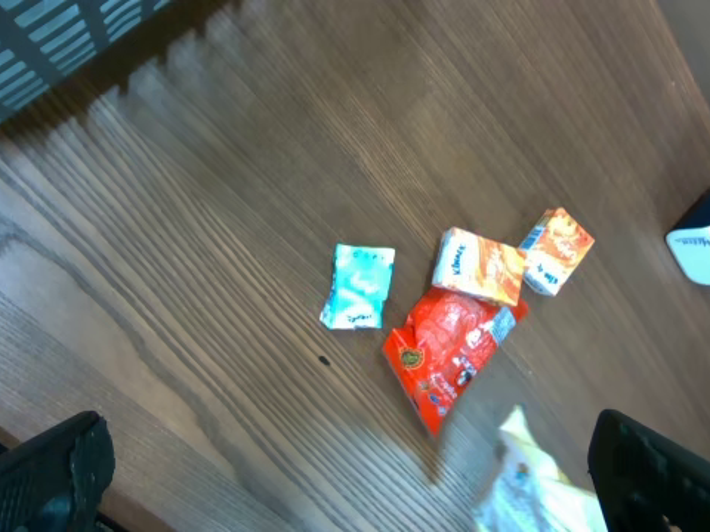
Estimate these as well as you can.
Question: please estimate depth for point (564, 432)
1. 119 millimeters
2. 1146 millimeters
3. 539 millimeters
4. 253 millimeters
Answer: 3. 539 millimeters

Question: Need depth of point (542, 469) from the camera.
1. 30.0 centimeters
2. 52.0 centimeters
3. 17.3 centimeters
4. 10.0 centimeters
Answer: 2. 52.0 centimeters

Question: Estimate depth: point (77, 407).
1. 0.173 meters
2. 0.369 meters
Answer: 2. 0.369 meters

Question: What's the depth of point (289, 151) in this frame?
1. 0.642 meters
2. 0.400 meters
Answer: 2. 0.400 meters

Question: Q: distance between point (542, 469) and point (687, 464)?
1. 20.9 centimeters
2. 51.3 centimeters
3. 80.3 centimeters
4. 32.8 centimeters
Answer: 2. 51.3 centimeters

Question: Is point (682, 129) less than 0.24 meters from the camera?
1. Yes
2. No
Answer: 2. No

